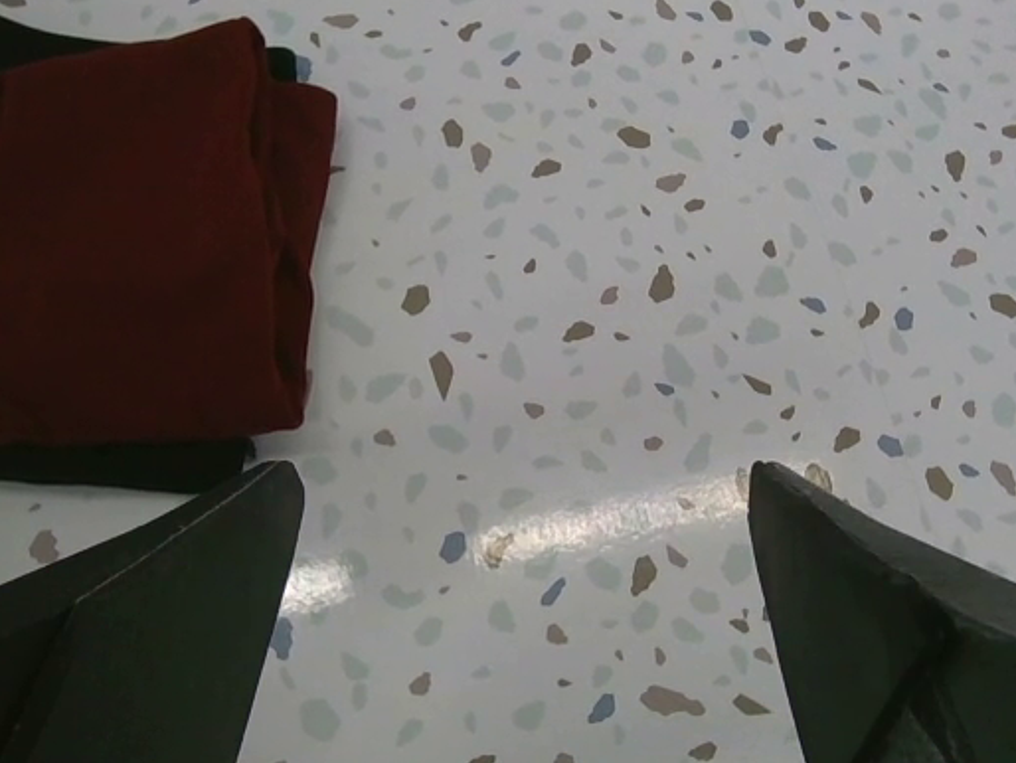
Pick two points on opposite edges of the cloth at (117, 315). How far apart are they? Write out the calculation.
Actual span ≈ 21.5 cm
Edges: (111, 482), (128, 46)
Span in pixels = √((128 − 111)² + (482 − 46)²) = 436 px
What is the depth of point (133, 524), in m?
0.365
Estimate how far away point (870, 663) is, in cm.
9.3
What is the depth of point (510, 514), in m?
0.389
